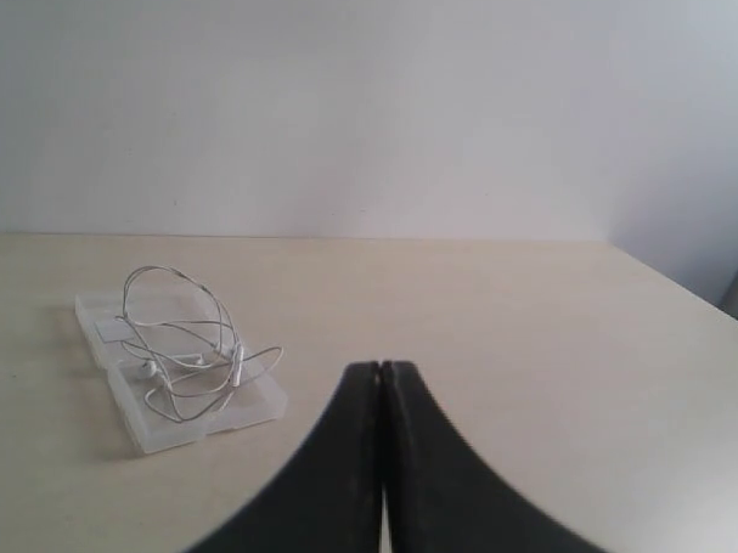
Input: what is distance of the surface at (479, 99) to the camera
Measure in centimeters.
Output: about 80.2 cm
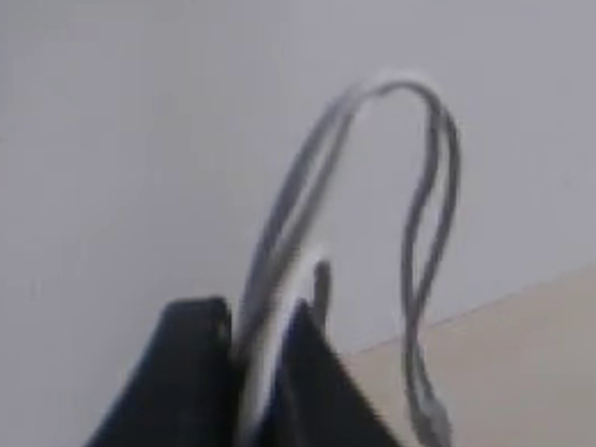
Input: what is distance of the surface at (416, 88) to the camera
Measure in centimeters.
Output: about 64.9 cm
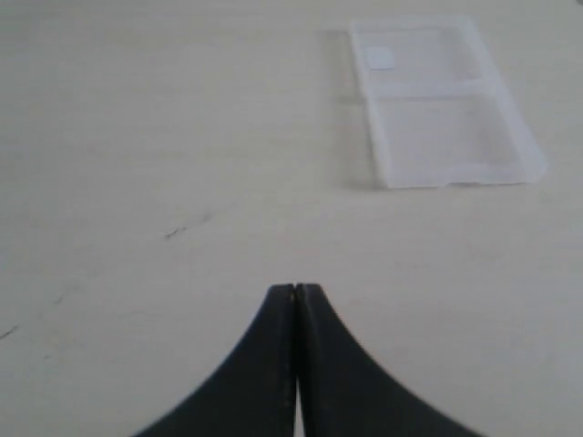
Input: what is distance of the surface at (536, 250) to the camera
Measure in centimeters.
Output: about 29.4 cm
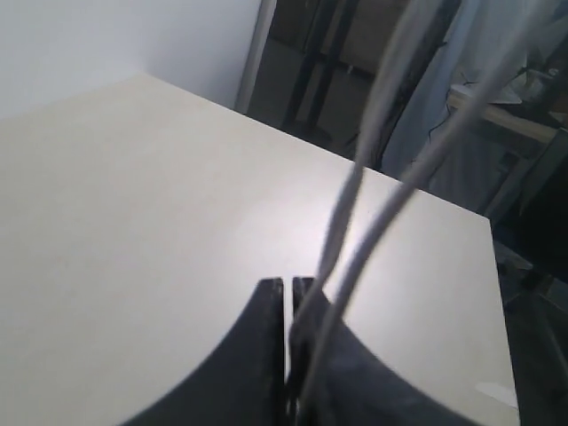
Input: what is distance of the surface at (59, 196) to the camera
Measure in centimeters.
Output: about 49.9 cm
